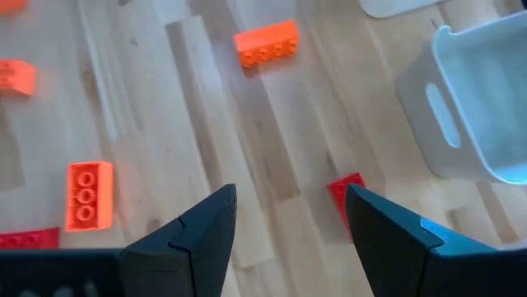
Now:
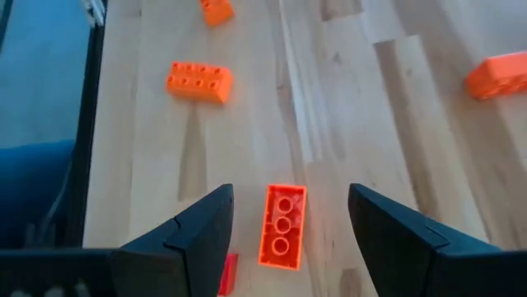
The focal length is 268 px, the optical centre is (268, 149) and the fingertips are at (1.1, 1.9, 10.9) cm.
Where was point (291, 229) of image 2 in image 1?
[94, 198]
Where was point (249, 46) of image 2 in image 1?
[49, 36]
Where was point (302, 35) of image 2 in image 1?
[101, 22]
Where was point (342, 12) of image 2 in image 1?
out of view
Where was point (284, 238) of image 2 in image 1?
[88, 206]
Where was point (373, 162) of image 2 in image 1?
[167, 130]
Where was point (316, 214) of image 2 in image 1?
[124, 182]
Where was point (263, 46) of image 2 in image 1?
[63, 35]
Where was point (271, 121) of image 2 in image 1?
[77, 107]
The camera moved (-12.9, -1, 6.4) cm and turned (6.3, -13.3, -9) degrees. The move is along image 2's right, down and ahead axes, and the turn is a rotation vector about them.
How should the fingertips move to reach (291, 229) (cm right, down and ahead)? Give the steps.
Same point in image 1: (94, 198)
Lens distortion: small
Corrected for the turn = (94, 198) rotated by (-6.3, 13.3, 9) degrees = (163, 201)
Shift in x = 163 - 291 = -128 px
Pixels from centre = 163 - 268 = -105 px
Depth = (focal length * move right - pixels from centre * move ahead) / shift = (268 * (-12.9) - (-105) * 6.4) / (-128) = (-3457.2 - (-672)) / (-128) = -2785.2 / (-128) = 21.8 cm
Right of the camera = (x - centre x) * depth / focal length = (291 - 268) * 21.8 / 268 = 1.9 cm
Down from the camera = (y - centre y) * depth / focal length = (229 - 149) * 21.8 / 268 = 6.5 cm
Offset = (right, down, depth) - fingertips = (1.9, 6.5, 21.8) - (1.1, 1.9, 10.9) = (0.8, 4.6, 10.9) cm
Between the fingers? no
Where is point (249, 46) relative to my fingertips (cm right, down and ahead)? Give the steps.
Same point in image 1: (49, 36)
Lens distortion: small
Corrected for the turn = (49, 36) rotated by (-6.3, 13.3, 9) degrees = (157, 59)
Shift in x = 157 - 249 = -92 px
Pixels from centre = 157 - 268 = -111 px
Depth = (focal length * move right - pixels from centre * move ahead) / shift = (268 * (-12.9) - (-111) * 6.4) / (-92) = (-3457.2 - (-710.4)) / (-92) = -2746.8 / (-92) = 29.9 cm
Right of the camera = (x - centre x) * depth / focal length = (249 - 268) * 29.9 / 268 = -2.1 cm
Down from the camera = (y - centre y) * depth / focal length = (46 - 149) * 29.9 / 268 = -11.5 cm
Offset = (right, down, depth) - fingertips = (-2.1, -11.5, 29.9) - (1.1, 1.9, 10.9) = (-3.2, -13.4, 19.0) cm
Between the fingers? no
